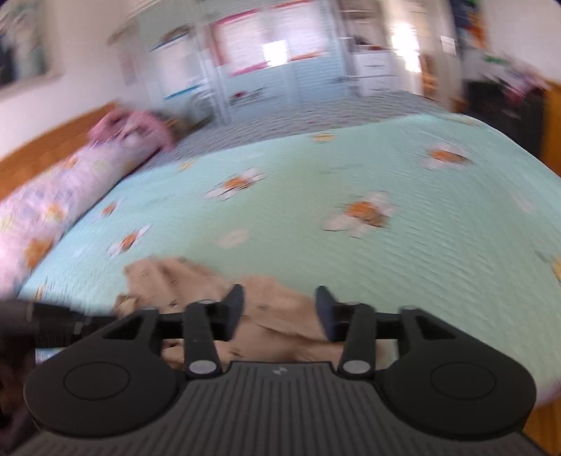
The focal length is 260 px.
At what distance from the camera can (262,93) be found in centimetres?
220.5

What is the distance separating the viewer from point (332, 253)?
1.220 ft

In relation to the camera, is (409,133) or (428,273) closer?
(428,273)

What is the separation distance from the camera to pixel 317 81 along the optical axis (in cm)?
209.9

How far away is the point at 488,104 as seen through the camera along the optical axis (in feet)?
3.75

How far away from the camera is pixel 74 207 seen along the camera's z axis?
32.76 inches

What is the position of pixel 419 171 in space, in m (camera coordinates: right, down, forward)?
(0.301, -0.130, 0.513)

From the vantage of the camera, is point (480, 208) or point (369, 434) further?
point (480, 208)

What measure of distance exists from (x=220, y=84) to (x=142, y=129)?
121.5cm

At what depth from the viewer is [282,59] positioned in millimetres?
2001

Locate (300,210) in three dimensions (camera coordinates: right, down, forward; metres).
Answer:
(0.033, -0.036, 0.494)

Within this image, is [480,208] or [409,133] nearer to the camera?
[480,208]

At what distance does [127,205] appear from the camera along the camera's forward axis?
806 mm

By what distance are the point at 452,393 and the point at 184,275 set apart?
32.6cm

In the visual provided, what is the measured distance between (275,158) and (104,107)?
1.66m

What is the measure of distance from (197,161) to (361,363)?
104.4 centimetres

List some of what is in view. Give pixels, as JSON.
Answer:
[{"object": "long floral bolster", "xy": [52, 214]}, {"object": "wooden headboard", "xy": [42, 150]}]

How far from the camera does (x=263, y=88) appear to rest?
217.6 centimetres
